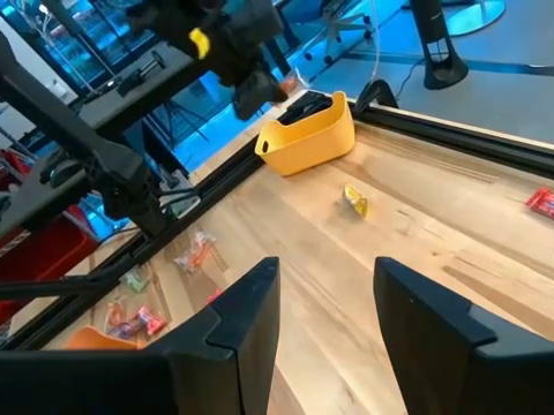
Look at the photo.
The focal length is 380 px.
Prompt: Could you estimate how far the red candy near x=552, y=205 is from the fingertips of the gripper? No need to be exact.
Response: Approximately 32 centimeters.

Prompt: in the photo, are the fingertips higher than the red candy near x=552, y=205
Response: No.

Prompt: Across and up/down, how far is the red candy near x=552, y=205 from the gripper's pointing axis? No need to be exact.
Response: Right by 22 centimeters; down by 6 centimeters.

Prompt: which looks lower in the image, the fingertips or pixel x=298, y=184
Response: The fingertips.

